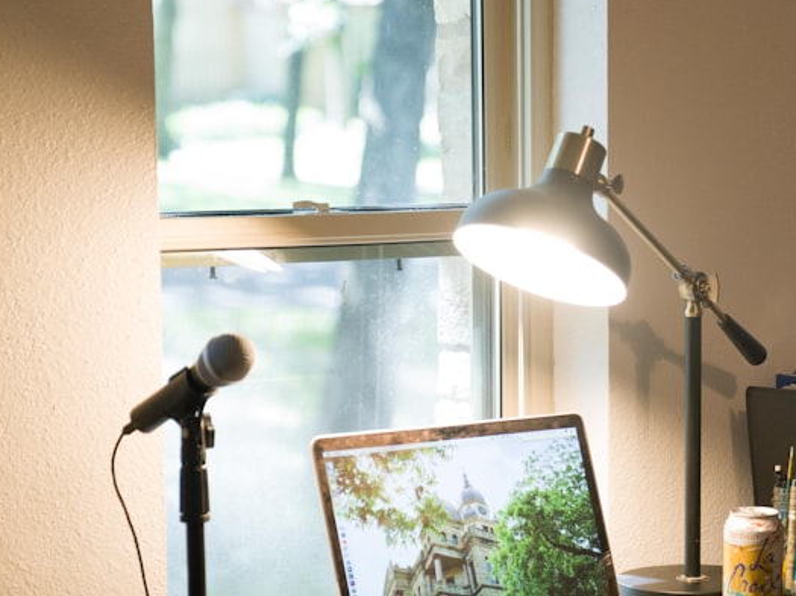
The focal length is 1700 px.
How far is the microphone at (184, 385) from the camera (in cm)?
174.8
